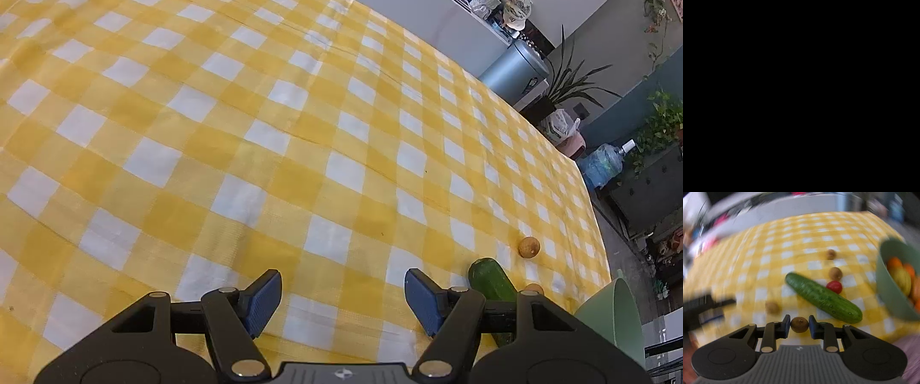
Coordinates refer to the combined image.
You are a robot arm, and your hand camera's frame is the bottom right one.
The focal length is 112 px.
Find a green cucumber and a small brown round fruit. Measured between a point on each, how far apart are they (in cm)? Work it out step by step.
Green cucumber: at (822, 297), depth ≈ 16.9 cm
Small brown round fruit: at (799, 324), depth ≈ 12.6 cm
Offset in the image plane ≈ 4.5 cm
Depth offset = 16.9 - 12.6 = 4.3 cm
Straight-line distance = sqrt(offset in the image plane^2 + depth offset^2) = sqrt(4.5^2 + 4.3^2) = 6.2 cm
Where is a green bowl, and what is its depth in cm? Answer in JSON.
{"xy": [889, 292], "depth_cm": 13.7}
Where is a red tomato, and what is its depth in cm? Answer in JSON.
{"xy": [834, 287], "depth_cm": 19.0}
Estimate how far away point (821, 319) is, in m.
0.184
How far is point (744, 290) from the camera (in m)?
0.247
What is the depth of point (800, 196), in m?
1.146
